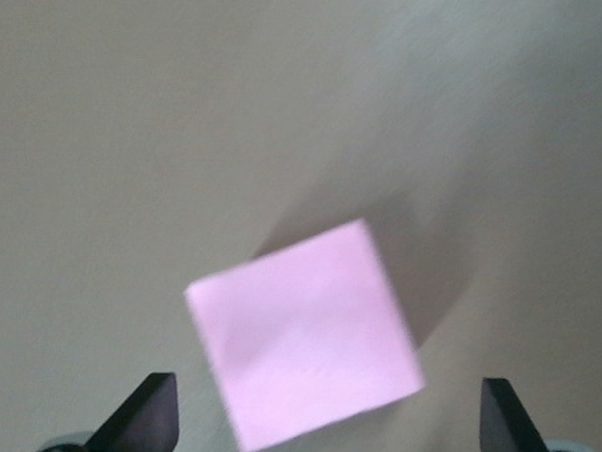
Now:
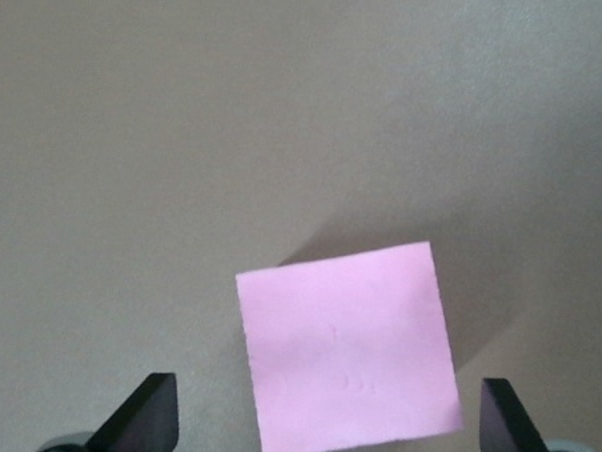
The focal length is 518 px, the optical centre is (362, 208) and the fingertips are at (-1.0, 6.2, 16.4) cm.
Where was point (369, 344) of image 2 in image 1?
[321, 328]
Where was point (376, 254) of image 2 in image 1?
[311, 244]
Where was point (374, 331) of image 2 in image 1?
[324, 315]
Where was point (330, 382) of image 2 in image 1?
[292, 369]
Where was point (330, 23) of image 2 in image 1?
[248, 29]
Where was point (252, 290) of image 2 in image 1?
[205, 296]
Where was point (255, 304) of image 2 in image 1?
[211, 309]
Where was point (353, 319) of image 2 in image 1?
[302, 307]
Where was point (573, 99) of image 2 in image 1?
[490, 58]
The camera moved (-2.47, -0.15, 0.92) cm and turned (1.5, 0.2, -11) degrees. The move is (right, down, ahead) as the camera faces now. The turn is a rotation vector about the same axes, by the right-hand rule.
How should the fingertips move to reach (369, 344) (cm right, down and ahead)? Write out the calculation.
In image 1: (321, 328)
Lens distortion: small
Without the rotation = (321, 328) rotated by (-1.5, -0.2, 11) degrees = (295, 332)
Parallax in x = 295 - 369 = -74 px
Pixels from centre = 295 - 362 = -67 px
Depth = (focal length * move right - pixels from centre * move ahead) / parallax = (518 * (-2.47) - (-67) * 0.92) / (-74) = (-1279.46 - (-61.64)) / (-74) = -1217.82 / (-74) = 16.5 cm
Right of the camera = (x - centre x) * depth / focal length = (369 - 362) * 16.5 / 518 = 0.2 cm
Down from the camera = (y - centre y) * depth / focal length = (344 - 208) * 16.5 / 518 = 4.3 cm
Offset = (right, down, depth) - fingertips = (0.2, 4.3, 16.5) - (-1.0, 6.2, 16.4) = (1.2, -1.9, 0.1) cm
Would closing now pinch that exact spot? no
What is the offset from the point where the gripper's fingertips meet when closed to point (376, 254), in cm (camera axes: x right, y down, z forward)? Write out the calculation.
In image 1: (311, 244)
Lens distortion: small
Without the rotation = (311, 244) rotated by (-1.5, -0.2, 11) degrees = (302, 247)
Parallax in x = 302 - 376 = -74 px
Pixels from centre = 302 - 362 = -60 px
Depth = (focal length * move right - pixels from centre * move ahead) / parallax = (518 * (-2.47) - (-60) * 0.92) / (-74) = (-1279.46 - (-55.2)) / (-74) = -1224.26 / (-74) = 16.5 cm
Right of the camera = (x - centre x) * depth / focal length = (376 - 362) * 16.5 / 518 = 0.4 cm
Down from the camera = (y - centre y) * depth / focal length = (254 - 208) * 16.5 / 518 = 1.5 cm
Offset = (right, down, depth) - fingertips = (0.4, 1.5, 16.5) - (-1.0, 6.2, 16.4) = (1.4, -4.7, 0.1) cm
Would closing now pinch that exact spot? no
